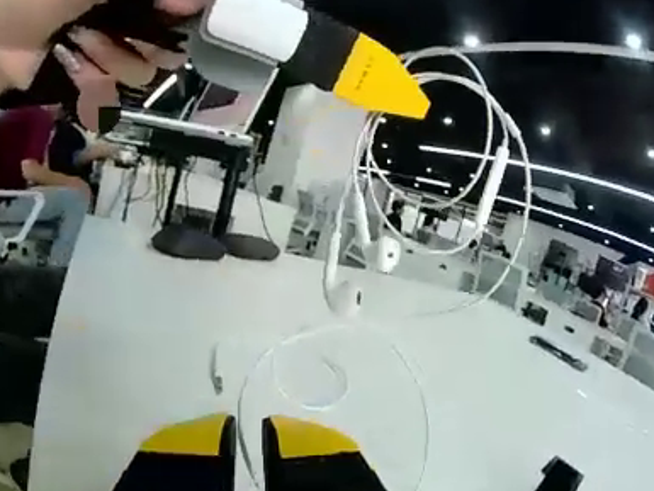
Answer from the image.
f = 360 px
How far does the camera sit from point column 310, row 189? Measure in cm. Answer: Around 471.7 cm.
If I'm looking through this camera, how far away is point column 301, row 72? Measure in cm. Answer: Around 12.1 cm.
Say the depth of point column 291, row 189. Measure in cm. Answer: Around 476.9 cm.
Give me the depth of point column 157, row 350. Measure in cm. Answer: Around 19.3 cm.
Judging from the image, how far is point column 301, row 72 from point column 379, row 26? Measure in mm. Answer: Around 3965 mm.
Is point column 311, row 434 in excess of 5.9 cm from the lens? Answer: Yes.
